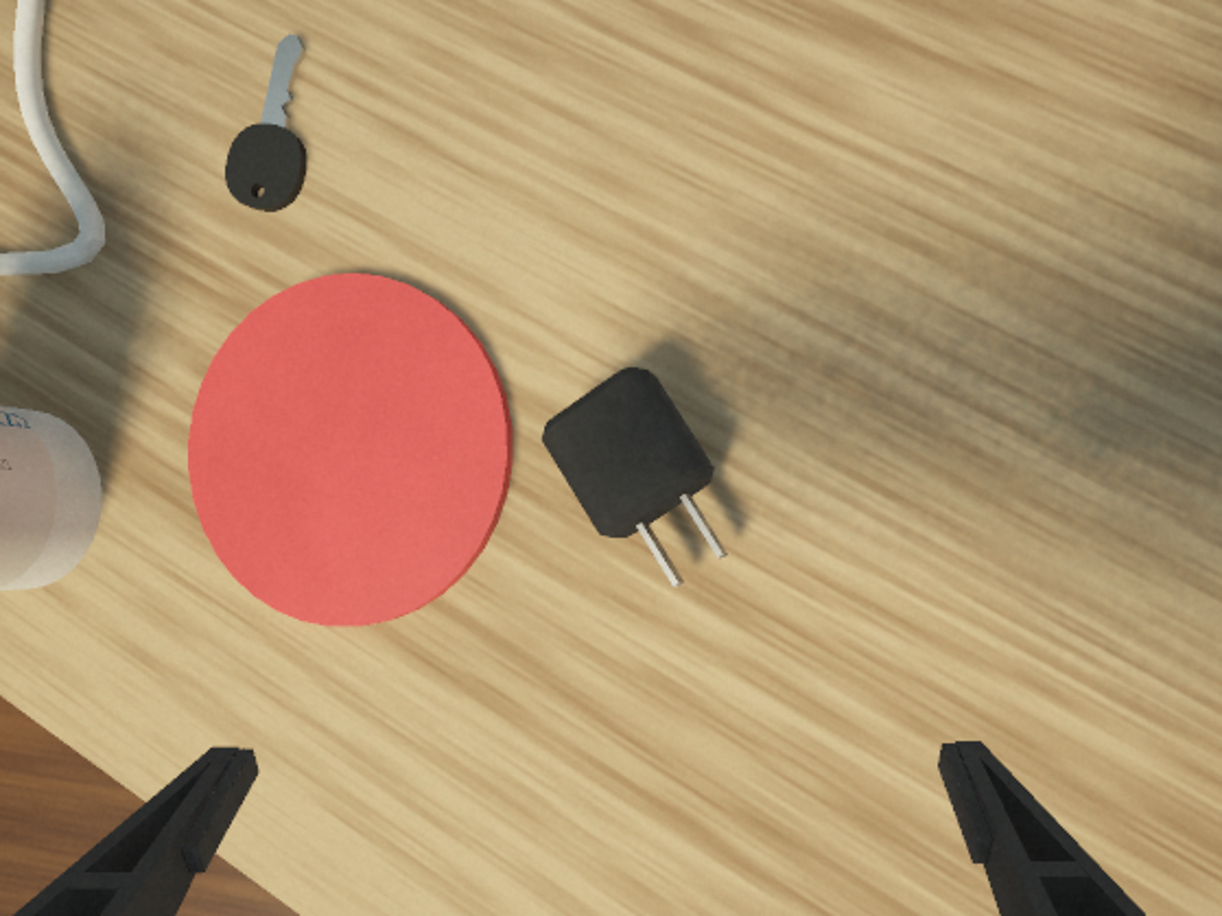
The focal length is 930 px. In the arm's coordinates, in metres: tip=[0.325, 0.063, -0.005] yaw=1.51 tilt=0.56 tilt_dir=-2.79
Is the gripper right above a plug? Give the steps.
Plug: pixel (630, 460)
Spot straight below the gripper: (715, 671)
Gap right in the image ≈ -0.016 m
Gap up in the image ≈ 0.052 m
Image right, in the arm's axes = (cos(yaw), sin(yaw)) = (cos(1.51), sin(1.51)) = (0.061, 0.998)
Image up, in the arm's axes = (-sin(yaw), cos(yaw)) = (-0.998, 0.061)
Move = gap right * image right + gap up * image up = -0.016 * (0.061, 0.998) + 0.052 * (-0.998, 0.061) = (-0.053, -0.013) m
Target = tip + move = (0.325, 0.063) + (-0.053, -0.013) = (0.272, 0.050) m
Length of the move = sqrt((-0.053)^2 + (-0.013)^2) = 0.055 m
Lined up (within 0.02 m)? 0.055 >= 0.02, so no
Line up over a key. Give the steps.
Key: pixel (269, 143)
Spot straight below the gripper: (715, 671)
Gap right in the image ≈ -0.126 m
Gap up in the image ≈ 0.143 m
Image right, in the arm's axes = (cos(yaw), sin(yaw)) = (cos(1.51), sin(1.51)) = (0.061, 0.998)
Image up, in the arm's axes = (-sin(yaw), cos(yaw)) = (-0.998, 0.061)
Move = gap right * image right + gap up * image up = -0.126 * (0.061, 0.998) + 0.143 * (-0.998, 0.061) = (-0.150, -0.117) m
Target = tip + move = (0.325, 0.063) + (-0.150, -0.117) = (0.175, -0.054) m
Length of the move = sqrt((-0.150)^2 + (-0.117)^2) = 0.190 m
Lined up already (within 0.02 m)? 0.190 >= 0.02, so no
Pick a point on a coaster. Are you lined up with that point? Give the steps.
Coaster: pixel (350, 451)
Spot straight below the gripper: (715, 671)
Gap right in the image ≈ -0.100 m
Gap up in the image ≈ 0.056 m
Image right, in the arm's axes = (cos(yaw), sin(yaw)) = (cos(1.51), sin(1.51)) = (0.061, 0.998)
Image up, in the arm's axes = (-sin(yaw), cos(yaw)) = (-0.998, 0.061)
Move = gap right * image right + gap up * image up = -0.100 * (0.061, 0.998) + 0.056 * (-0.998, 0.061) = (-0.062, -0.096) m
Target = tip + move = (0.325, 0.063) + (-0.062, -0.096) = (0.263, -0.033) m
Length of the move = sqrt((-0.062)^2 + (-0.096)^2) = 0.114 m
Lined up (within 0.02 m)? 0.114 >= 0.02, so no
